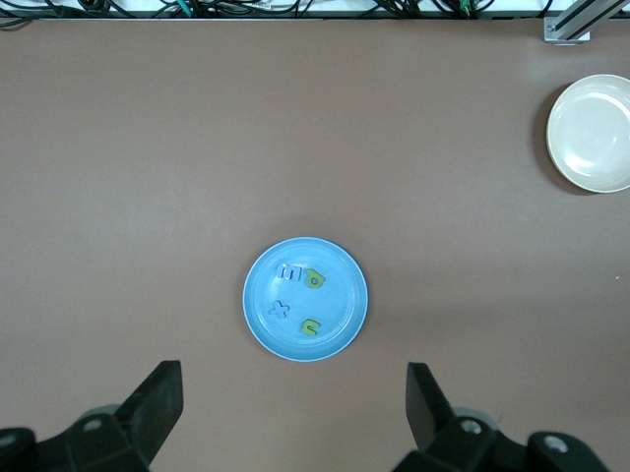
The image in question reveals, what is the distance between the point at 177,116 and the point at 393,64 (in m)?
0.372

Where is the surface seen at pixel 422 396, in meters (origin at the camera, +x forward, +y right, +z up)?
(0.125, 0.035, -0.052)

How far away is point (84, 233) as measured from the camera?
2.022 feet

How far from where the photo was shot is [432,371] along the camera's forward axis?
2.121ft

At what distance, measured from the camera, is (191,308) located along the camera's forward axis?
0.625m

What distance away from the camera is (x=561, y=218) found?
662mm

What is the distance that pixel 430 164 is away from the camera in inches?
25.55

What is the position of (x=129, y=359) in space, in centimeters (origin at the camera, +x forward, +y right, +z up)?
(61.9, -30.8, -19.5)

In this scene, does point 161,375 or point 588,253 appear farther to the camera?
point 588,253

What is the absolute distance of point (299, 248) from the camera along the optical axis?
0.624 metres

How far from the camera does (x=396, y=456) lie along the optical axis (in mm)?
642

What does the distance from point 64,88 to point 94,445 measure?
27.52 inches

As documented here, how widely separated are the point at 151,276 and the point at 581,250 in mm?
737

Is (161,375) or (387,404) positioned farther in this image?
(387,404)

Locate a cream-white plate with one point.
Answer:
(592, 132)

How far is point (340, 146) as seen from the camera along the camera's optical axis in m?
0.640

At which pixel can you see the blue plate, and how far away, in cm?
(346, 303), 63.0 cm

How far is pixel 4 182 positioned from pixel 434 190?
705mm

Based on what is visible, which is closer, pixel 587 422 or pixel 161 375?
pixel 161 375
